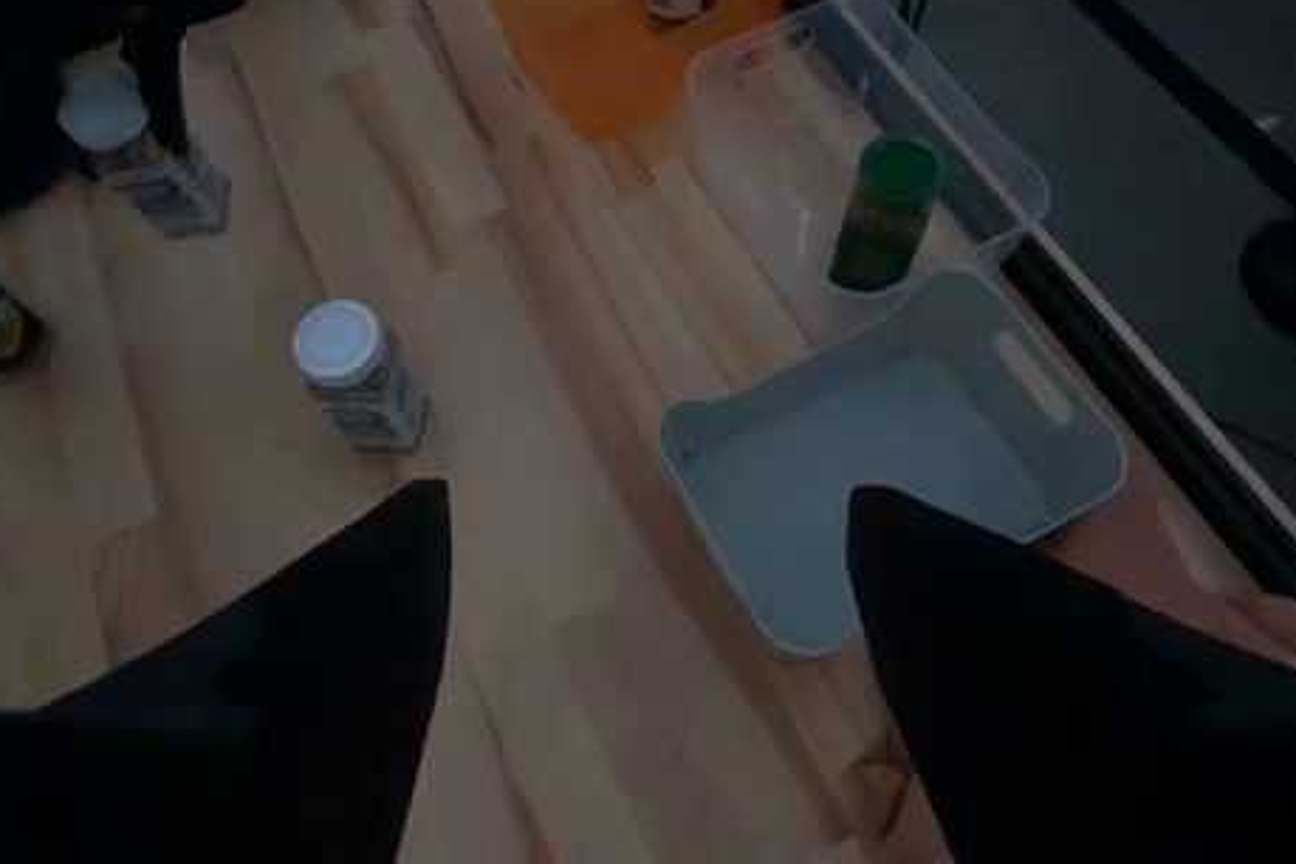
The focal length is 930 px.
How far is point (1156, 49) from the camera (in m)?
1.652
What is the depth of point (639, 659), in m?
0.486
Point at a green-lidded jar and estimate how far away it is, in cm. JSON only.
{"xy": [899, 173], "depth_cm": 47.5}
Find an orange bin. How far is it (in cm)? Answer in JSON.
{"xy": [605, 63], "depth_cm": 67.0}
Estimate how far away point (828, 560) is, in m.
0.495
